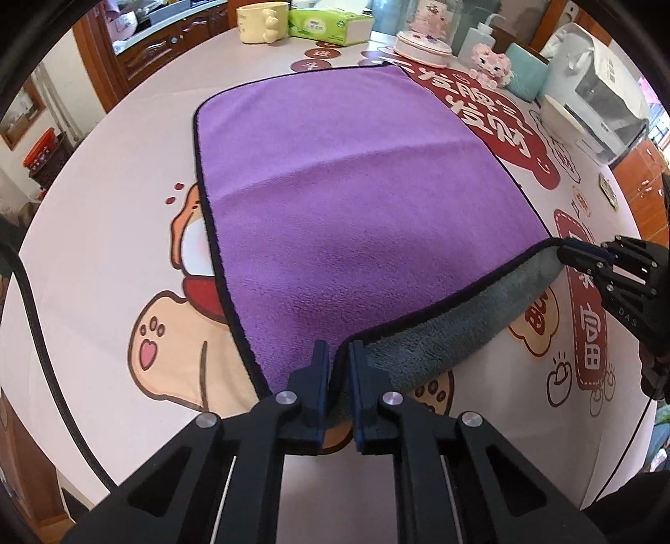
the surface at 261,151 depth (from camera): 18.3 cm
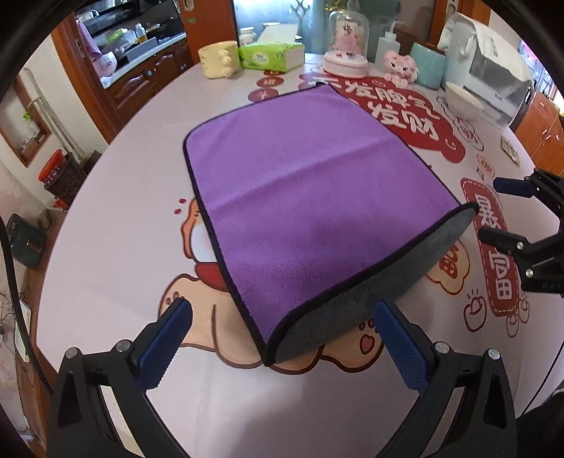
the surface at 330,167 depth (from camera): 23.9 cm
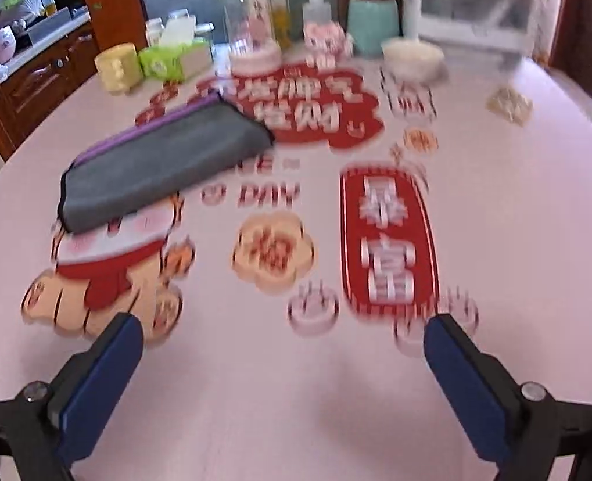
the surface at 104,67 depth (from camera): 59.3 cm
